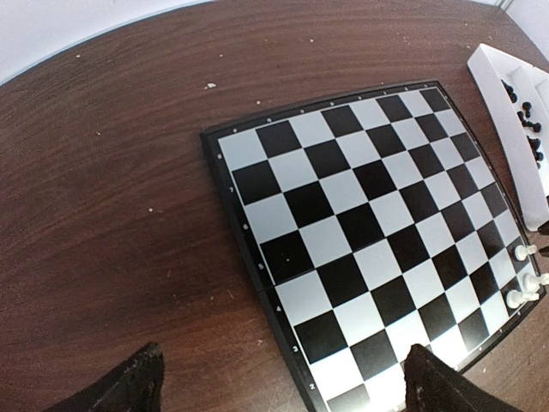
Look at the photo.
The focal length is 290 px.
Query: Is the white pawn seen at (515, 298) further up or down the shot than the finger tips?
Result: The white pawn seen at (515, 298) is further up in the shot.
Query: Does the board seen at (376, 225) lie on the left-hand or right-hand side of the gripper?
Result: Pretty sure it's right.
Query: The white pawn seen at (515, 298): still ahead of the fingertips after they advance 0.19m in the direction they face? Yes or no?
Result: no
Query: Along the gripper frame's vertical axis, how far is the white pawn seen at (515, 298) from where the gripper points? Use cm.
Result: In the gripper's frame, the vertical correction needed to align with the white pawn seen at (515, 298) is 7.1cm down.
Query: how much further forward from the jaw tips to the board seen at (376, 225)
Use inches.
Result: 5.4in in the pointing direction.
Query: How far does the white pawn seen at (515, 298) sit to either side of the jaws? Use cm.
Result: Roughly 22.2cm to the right for the white pawn seen at (515, 298).
